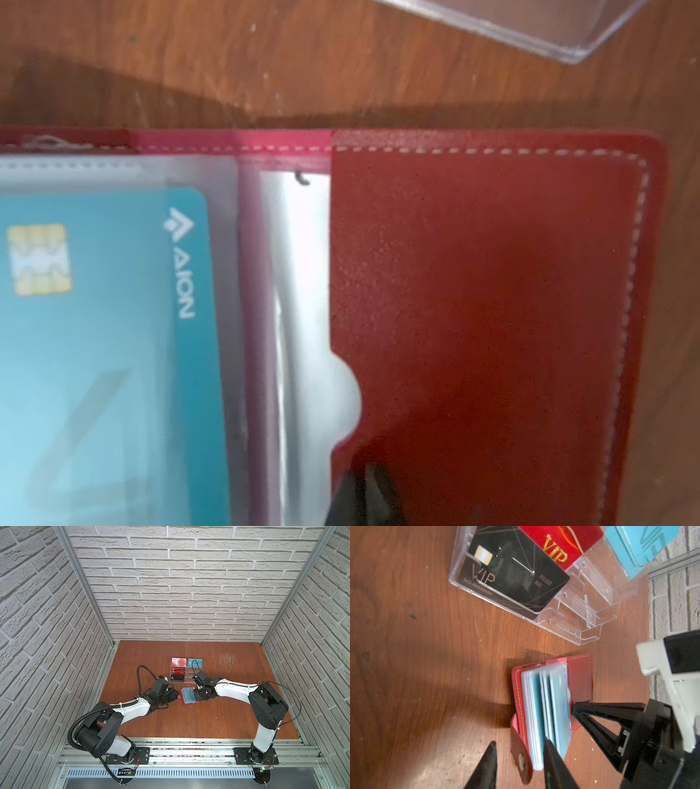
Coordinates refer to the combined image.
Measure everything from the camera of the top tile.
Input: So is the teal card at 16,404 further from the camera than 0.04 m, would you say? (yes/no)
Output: yes
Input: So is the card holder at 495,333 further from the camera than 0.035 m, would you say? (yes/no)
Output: yes
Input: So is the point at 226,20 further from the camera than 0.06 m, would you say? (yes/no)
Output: yes
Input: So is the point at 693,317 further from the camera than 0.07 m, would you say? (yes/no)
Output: yes
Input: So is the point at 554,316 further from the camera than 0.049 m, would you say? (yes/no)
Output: yes
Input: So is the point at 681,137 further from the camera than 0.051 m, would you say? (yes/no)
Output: yes
